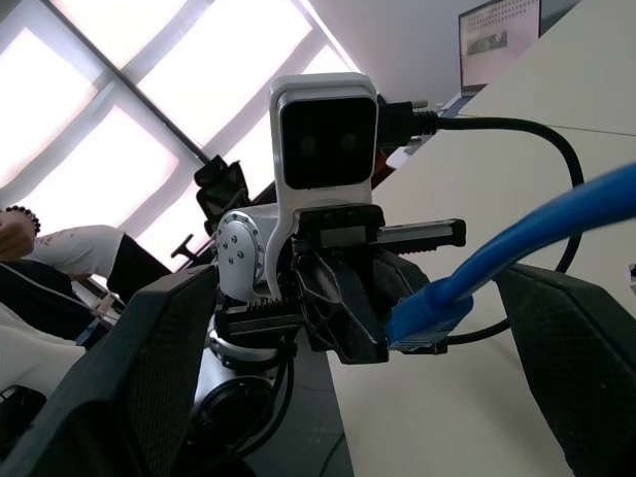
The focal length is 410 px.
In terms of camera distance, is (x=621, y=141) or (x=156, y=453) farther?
(x=621, y=141)

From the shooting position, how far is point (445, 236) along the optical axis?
0.180 m

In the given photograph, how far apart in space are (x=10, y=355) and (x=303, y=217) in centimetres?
24.5

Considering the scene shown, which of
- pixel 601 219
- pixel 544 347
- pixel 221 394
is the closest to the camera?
pixel 601 219

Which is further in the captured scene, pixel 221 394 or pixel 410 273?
pixel 221 394

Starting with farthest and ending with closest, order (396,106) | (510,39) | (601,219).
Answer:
(510,39) > (396,106) > (601,219)

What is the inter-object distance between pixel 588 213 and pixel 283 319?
0.156 metres

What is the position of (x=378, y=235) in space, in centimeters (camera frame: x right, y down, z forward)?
(2.7, -0.1, 17.9)

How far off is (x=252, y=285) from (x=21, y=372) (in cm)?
17.1

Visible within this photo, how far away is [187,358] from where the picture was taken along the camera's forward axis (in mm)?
80

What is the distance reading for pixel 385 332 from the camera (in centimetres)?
10.1

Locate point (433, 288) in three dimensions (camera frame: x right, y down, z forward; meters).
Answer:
(0.025, 0.011, 0.088)

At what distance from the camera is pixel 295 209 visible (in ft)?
0.598

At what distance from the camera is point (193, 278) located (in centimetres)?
8.8

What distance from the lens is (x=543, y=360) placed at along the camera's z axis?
0.260ft

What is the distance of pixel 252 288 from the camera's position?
0.279 meters

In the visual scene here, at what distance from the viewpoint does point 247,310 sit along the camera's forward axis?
0.673ft

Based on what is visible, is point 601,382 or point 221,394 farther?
point 221,394

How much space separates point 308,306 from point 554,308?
0.089 m

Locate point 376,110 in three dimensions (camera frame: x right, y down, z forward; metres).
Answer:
(0.024, -0.052, 0.165)

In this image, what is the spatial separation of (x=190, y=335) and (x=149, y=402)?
0.021m

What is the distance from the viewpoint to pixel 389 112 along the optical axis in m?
0.180

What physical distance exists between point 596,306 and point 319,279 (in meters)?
0.097
